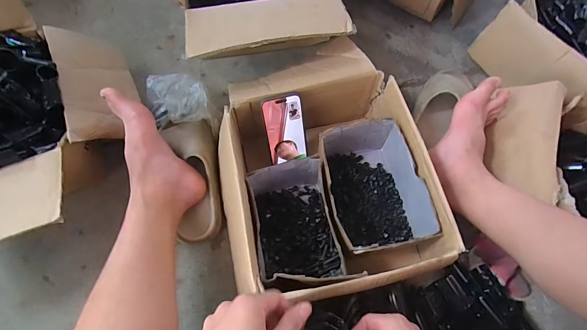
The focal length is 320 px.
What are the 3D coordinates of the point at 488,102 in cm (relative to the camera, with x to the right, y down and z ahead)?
(33.9, -10.9, 55.7)

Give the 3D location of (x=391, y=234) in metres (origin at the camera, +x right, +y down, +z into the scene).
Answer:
(0.169, 0.120, 0.555)

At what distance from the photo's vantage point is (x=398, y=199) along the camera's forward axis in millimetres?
588

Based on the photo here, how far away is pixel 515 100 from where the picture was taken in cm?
59.8

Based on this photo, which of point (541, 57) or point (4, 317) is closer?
point (4, 317)

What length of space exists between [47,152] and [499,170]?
0.74 metres

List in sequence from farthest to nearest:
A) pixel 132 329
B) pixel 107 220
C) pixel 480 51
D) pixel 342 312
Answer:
1. pixel 480 51
2. pixel 107 220
3. pixel 342 312
4. pixel 132 329

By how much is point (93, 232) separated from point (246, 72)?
1.467 feet

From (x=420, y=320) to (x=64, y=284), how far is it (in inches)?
22.94

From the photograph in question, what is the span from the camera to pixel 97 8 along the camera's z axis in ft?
2.60

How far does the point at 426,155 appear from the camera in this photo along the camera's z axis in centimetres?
50.6

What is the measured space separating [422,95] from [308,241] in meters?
0.38

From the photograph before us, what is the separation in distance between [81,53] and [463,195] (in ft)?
2.37

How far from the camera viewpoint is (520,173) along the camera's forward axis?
0.54m

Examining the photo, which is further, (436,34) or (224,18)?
(436,34)

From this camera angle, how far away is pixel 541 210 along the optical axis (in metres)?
0.45

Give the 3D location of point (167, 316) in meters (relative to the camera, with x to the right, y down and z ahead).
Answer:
(-0.161, 0.194, 0.410)

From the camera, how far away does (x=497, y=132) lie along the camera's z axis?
0.59 meters

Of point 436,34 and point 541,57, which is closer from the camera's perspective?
point 541,57

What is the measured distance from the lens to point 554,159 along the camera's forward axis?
1.680 feet

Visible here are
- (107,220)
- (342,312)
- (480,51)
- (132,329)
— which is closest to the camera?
(132,329)

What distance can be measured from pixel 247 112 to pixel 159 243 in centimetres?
25.1

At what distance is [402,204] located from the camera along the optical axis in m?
0.58
